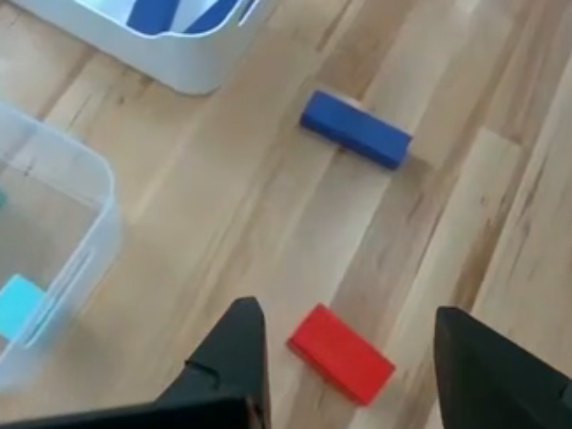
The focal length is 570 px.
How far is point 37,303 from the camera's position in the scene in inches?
12.10

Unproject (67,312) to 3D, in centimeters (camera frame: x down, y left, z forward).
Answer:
(5.6, 12.4, 33.9)

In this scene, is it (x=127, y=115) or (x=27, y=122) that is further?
(x=127, y=115)

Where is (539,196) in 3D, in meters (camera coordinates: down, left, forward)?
(-0.014, -0.188, 0.406)

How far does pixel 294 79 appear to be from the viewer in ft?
1.377

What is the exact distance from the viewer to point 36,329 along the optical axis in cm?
31.5

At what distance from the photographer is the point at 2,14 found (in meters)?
0.417

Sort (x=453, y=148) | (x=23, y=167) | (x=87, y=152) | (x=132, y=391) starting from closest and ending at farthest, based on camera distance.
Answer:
1. (x=87, y=152)
2. (x=132, y=391)
3. (x=23, y=167)
4. (x=453, y=148)

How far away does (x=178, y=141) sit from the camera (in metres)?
0.397

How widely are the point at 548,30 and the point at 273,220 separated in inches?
11.09

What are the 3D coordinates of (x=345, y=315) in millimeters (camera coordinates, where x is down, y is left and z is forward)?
(66, -40, 367)

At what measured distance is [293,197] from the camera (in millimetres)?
391

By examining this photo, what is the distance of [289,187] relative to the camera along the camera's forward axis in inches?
15.47

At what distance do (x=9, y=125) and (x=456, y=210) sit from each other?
0.287m

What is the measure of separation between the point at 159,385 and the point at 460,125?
276mm

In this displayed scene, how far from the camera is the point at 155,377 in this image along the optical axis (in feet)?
1.140

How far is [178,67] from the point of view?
0.372m

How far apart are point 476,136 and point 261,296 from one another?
0.199 m

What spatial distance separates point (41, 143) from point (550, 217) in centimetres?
34.0

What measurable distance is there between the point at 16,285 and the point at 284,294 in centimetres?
15.2

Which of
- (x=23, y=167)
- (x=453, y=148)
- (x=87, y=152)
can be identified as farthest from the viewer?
(x=453, y=148)

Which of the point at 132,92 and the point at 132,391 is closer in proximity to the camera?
the point at 132,391

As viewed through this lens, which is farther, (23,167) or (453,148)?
(453,148)
